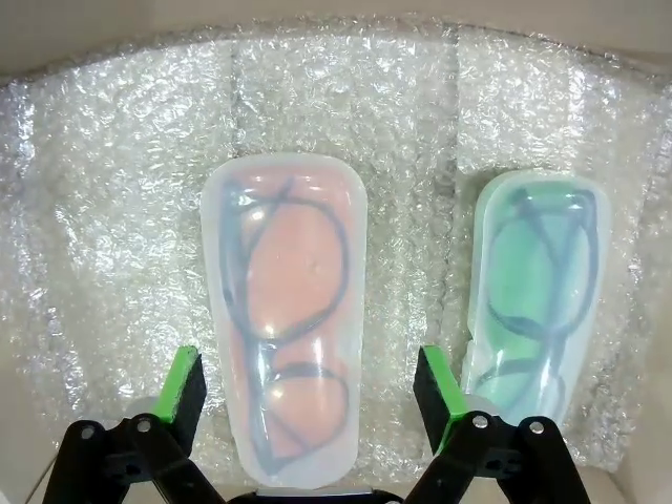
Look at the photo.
**Please tell me the depth of the spot at [424, 53] as seen from the camera.
(A) 2.8 inches (B) 1.4 inches (C) 5.3 inches**
(C)

**What margin of depth does the pinkish case at pixel [284, 314] have over the spot at [335, 155]?**
0.9 inches.

**Distance of the mint-green case at pixel [537, 282] from camera < 3.4 inches?
(A) Yes (B) No**
(B)

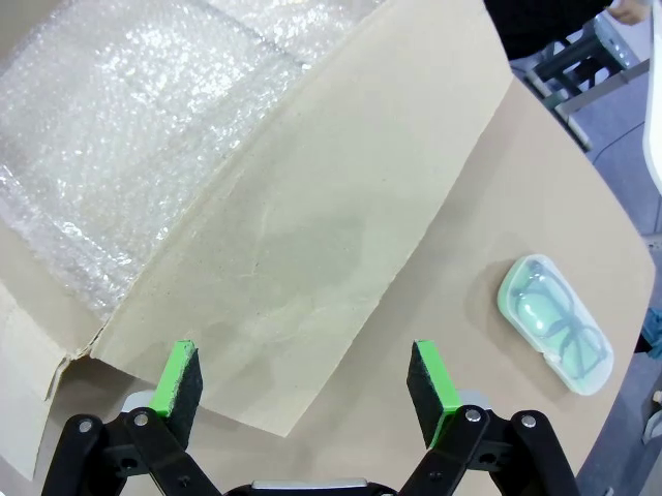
**Please tell me the depth of the spot at [388, 319] as seen from the camera.
(A) 19.5 inches (B) 10.3 inches (C) 37.0 inches**
(B)

**What margin of depth does the spot at [476, 104] have over the spot at [138, 302]?
(A) 4.7 inches (B) 8.0 inches (C) 13.9 inches (D) 2.7 inches**
(A)

**Distance of the spot at [493, 152] from camera < 7 inches?
(A) Yes (B) No**
(B)

